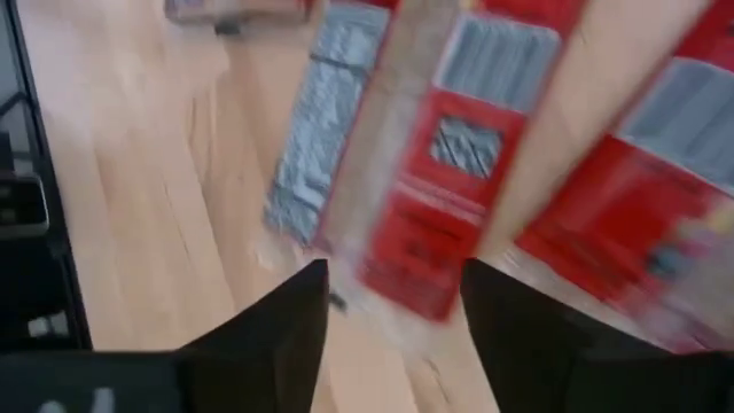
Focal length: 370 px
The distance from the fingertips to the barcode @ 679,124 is 0.09 meters.
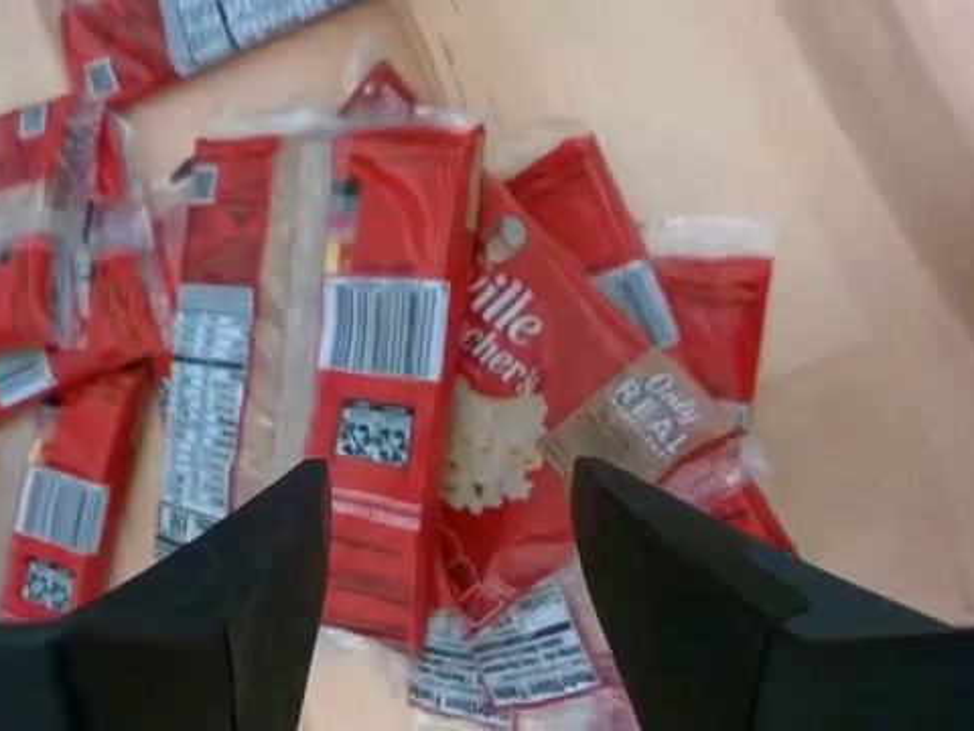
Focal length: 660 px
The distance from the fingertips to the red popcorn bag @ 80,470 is 0.20 meters.
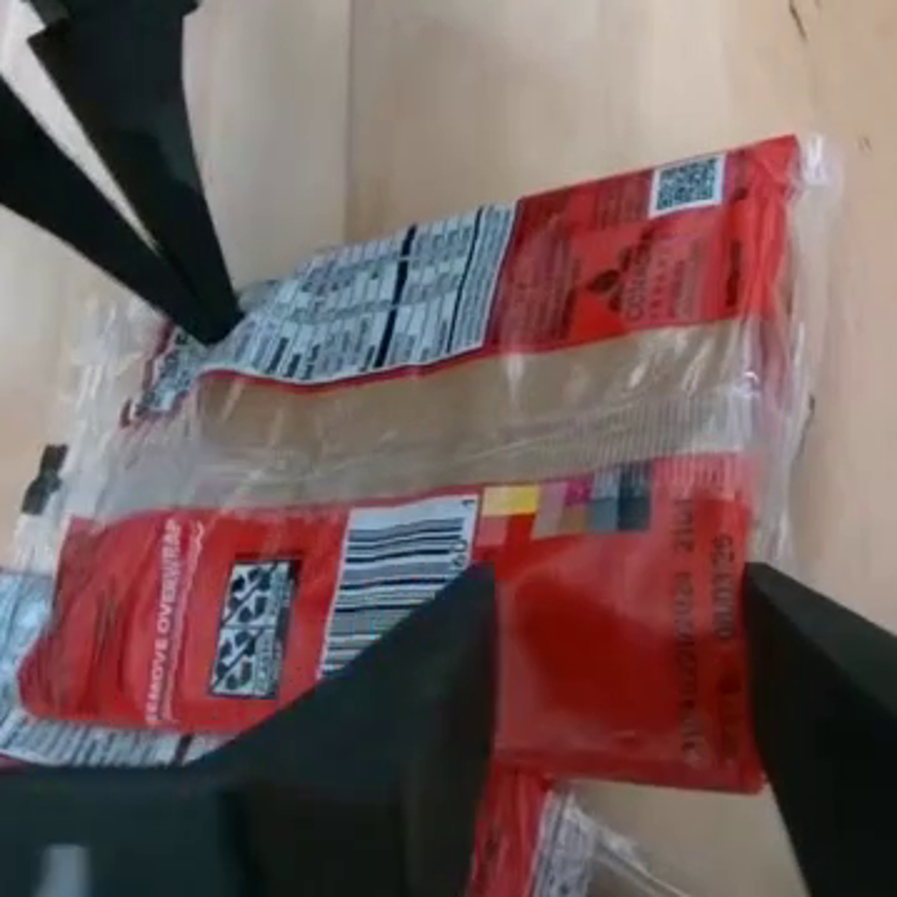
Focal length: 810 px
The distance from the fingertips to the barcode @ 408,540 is 0.05 meters.
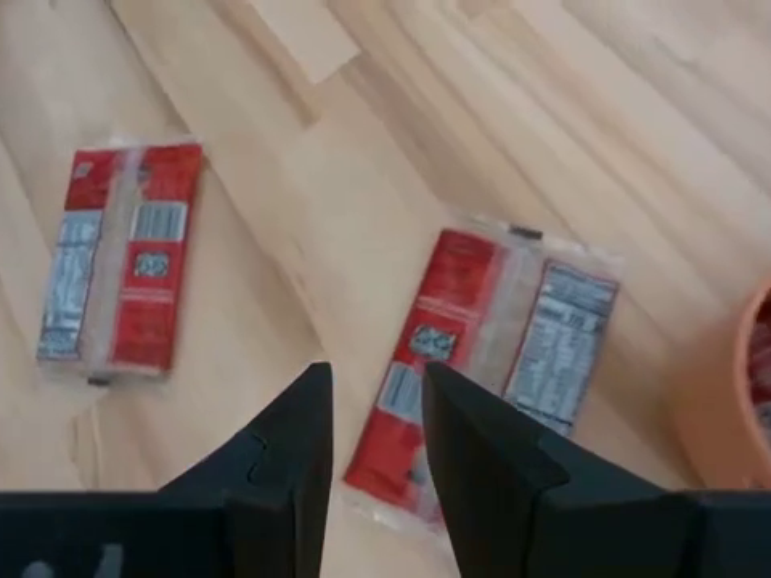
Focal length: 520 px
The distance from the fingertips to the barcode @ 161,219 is 0.29 meters.
